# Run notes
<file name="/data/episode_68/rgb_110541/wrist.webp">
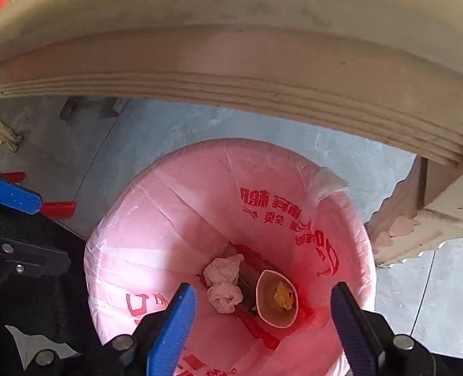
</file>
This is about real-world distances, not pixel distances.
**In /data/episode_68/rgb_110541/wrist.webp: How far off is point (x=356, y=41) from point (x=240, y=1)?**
42 mm

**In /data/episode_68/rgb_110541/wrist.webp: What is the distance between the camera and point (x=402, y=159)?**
497 mm

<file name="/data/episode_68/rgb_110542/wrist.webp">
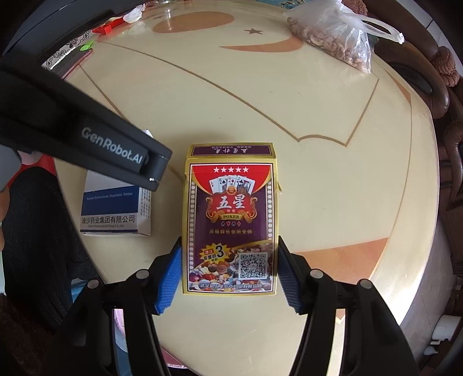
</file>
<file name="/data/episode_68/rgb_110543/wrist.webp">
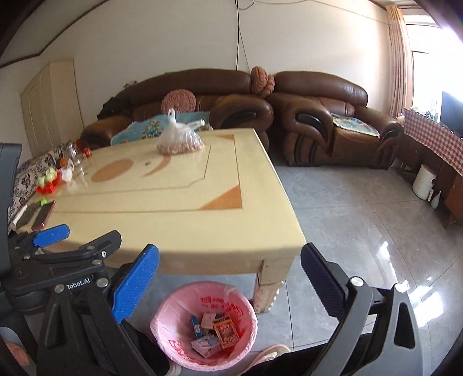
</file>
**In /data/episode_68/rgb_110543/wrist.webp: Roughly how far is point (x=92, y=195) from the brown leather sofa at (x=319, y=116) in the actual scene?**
1575 mm

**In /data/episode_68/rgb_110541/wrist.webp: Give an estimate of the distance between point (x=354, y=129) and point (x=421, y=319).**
437 mm

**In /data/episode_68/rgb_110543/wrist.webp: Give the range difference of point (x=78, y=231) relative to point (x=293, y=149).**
-1084 mm

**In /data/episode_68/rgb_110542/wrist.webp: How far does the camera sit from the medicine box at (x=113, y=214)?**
112 mm

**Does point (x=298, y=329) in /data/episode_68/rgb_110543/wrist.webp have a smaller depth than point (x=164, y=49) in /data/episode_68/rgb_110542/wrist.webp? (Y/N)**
N

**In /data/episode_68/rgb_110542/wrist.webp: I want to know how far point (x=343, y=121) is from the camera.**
165 mm

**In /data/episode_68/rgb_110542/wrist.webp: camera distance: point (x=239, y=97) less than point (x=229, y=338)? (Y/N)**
N

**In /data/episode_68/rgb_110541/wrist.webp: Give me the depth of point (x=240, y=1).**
79 mm

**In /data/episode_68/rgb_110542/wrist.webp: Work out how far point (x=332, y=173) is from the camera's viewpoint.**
145 mm

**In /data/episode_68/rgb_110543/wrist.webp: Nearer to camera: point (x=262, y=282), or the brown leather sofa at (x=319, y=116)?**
Point (x=262, y=282)

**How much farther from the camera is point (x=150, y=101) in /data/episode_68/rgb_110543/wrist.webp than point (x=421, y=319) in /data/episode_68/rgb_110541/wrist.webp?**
1338 mm

